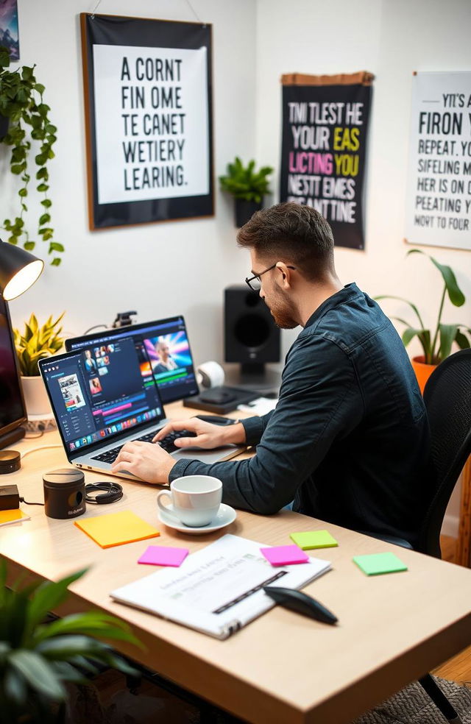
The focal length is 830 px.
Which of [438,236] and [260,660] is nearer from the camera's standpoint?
[260,660]

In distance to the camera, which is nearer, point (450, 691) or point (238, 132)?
point (450, 691)

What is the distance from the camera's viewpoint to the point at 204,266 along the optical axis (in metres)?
3.53

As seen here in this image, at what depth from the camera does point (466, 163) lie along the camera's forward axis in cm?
299

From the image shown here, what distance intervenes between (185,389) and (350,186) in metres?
1.12

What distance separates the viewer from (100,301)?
123 inches

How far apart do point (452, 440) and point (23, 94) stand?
63.8 inches

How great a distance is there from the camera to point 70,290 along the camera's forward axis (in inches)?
118

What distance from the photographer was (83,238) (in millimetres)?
3014

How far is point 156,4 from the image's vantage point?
308 cm

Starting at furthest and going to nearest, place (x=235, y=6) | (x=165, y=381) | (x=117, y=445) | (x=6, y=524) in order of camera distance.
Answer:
1. (x=235, y=6)
2. (x=165, y=381)
3. (x=117, y=445)
4. (x=6, y=524)

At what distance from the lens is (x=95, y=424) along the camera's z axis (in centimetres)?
236

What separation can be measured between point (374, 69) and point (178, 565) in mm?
2264

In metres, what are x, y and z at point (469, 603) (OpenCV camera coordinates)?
(0.44, 0.45, 1.55)

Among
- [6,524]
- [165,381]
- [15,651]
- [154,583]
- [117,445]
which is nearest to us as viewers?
[15,651]

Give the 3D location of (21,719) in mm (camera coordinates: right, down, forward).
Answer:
(-324, 542, 1262)

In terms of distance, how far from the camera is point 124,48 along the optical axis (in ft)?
9.80

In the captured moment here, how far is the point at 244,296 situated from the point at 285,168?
593 mm

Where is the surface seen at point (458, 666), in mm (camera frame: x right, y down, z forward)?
(690, 946, 2580)

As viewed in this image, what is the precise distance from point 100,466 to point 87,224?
3.70 feet

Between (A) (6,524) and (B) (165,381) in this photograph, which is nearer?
(A) (6,524)

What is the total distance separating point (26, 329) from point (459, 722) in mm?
1711

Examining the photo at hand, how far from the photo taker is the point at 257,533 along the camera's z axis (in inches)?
71.9
